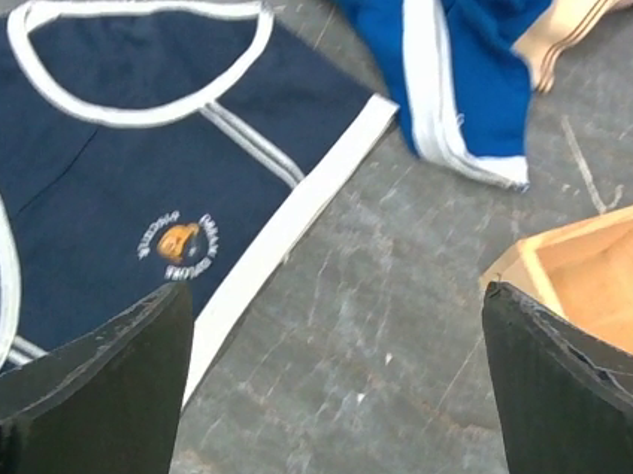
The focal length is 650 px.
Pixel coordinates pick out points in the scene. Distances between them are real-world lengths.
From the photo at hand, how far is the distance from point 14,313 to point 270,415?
0.127m

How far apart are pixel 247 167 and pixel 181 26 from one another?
100 mm

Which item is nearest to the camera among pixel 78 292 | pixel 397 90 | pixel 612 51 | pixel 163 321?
pixel 163 321

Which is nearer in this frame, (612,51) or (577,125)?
(577,125)

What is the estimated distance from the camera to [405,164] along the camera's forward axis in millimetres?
365

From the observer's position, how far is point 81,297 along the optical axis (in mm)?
306

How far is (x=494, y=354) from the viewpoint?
0.137m

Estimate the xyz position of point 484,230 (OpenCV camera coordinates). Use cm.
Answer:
(9.3, -0.4, 35.3)

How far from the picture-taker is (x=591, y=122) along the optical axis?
0.392 m

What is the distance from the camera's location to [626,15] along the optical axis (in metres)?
0.434

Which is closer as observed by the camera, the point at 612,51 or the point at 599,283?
the point at 599,283

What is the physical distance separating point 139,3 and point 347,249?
19.6 cm

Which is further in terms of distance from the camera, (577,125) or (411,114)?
(577,125)

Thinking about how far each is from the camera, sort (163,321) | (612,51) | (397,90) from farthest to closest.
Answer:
(612,51)
(397,90)
(163,321)

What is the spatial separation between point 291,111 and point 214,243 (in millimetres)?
89

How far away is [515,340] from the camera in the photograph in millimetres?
121

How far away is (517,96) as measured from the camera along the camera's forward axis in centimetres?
36.8

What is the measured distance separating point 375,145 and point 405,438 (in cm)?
16.1

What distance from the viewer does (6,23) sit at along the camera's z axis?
1.201ft

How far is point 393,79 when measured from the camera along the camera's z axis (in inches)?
14.52

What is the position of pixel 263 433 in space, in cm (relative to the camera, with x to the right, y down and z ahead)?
(-2.4, 9.0, 29.8)

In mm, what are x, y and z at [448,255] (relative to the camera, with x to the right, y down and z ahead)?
(71, 10, 345)
